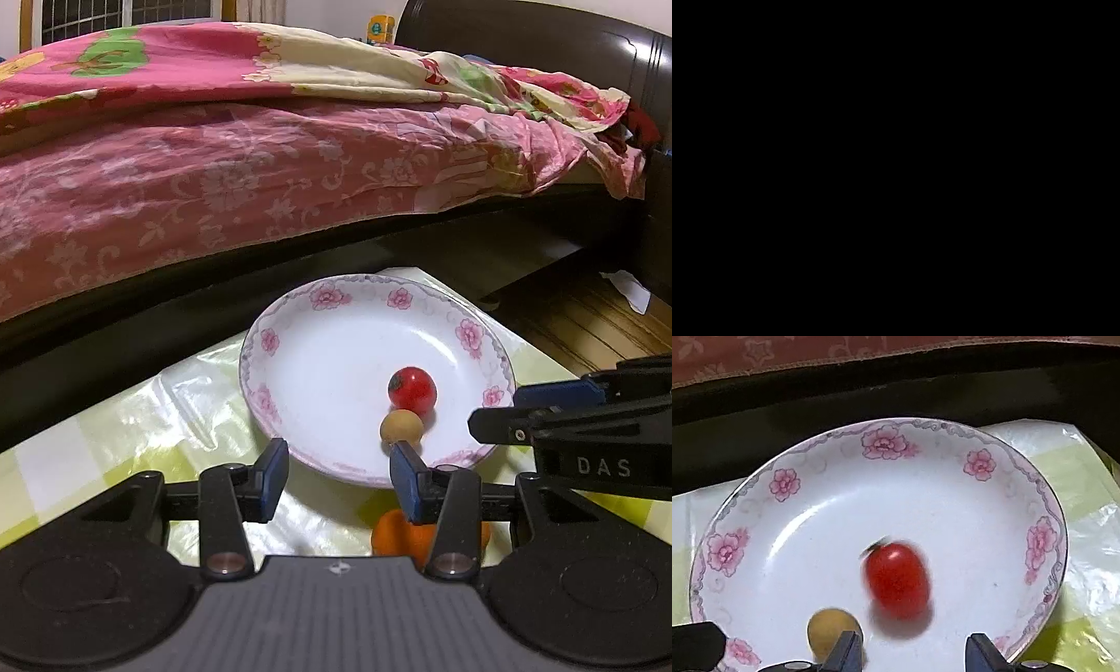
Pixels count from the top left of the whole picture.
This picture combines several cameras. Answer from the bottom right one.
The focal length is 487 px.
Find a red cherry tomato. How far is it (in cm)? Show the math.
Location: (896, 579)
Opposite edges: (890, 542), (904, 622)
Span in pixels = √((904 − 890)² + (622 − 542)²) = 81 px
Physical span ≈ 3.7 cm
Depth = focal length × physical span / span in pixels = 487 × 3.7 / 81 = 22.2 cm
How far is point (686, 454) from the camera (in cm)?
30.4
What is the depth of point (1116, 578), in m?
0.221
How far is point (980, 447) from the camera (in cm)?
25.8
